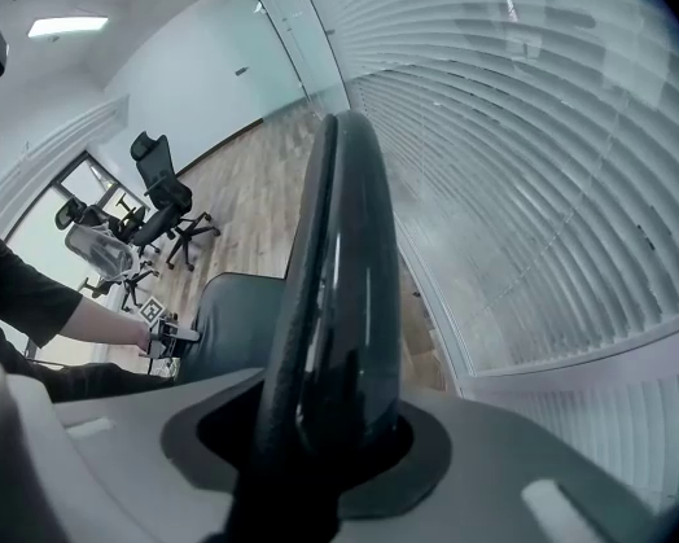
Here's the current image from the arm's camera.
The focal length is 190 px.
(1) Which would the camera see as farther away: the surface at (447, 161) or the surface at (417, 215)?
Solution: The surface at (417, 215) is further.
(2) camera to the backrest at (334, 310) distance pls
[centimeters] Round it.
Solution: 7 cm from the camera.
